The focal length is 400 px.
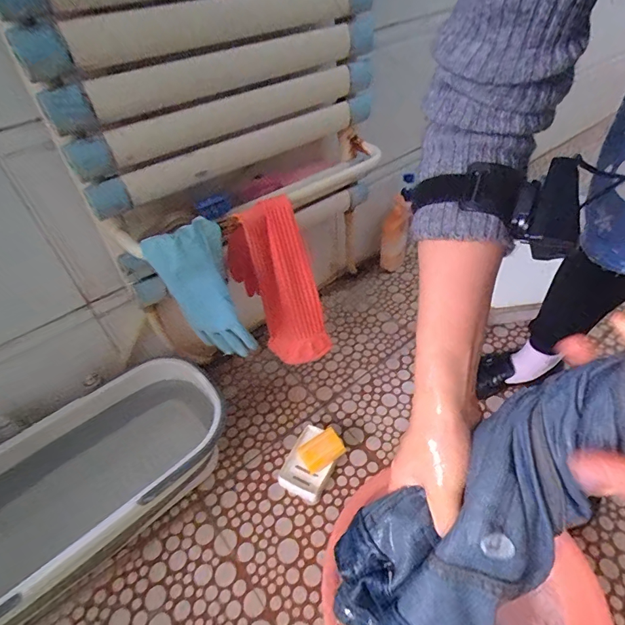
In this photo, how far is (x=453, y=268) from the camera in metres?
0.295

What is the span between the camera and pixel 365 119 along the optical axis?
0.774 metres

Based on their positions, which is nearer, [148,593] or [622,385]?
[622,385]

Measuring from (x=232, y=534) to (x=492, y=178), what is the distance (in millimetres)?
687

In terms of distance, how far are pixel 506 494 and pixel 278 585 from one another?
1.748 feet

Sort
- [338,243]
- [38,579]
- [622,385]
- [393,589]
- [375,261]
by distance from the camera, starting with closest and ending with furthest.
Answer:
[622,385], [393,589], [38,579], [338,243], [375,261]

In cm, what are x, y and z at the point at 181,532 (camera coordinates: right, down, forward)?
(-23.3, 38.9, 70.1)

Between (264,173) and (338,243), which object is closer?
(264,173)

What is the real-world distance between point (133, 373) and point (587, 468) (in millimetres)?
734

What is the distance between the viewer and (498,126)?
272 mm

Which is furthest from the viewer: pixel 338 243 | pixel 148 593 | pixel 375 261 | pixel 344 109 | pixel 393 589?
pixel 375 261

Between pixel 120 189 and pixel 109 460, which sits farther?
pixel 109 460

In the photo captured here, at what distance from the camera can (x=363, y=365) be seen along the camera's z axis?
0.939 meters

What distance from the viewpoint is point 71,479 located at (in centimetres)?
73.6

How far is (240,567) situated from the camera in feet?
2.152

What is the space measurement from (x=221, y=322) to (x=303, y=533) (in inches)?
15.45

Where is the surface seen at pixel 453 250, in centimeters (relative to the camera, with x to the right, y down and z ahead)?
(10.4, -4.6, 29.3)

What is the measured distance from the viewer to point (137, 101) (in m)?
0.500

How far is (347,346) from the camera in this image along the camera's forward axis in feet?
3.224

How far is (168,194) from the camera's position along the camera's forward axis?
0.613 m

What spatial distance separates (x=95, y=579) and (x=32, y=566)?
0.430ft

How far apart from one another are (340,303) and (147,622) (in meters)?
0.777

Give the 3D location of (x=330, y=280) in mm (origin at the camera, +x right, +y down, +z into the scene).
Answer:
(53, -95, 1155)
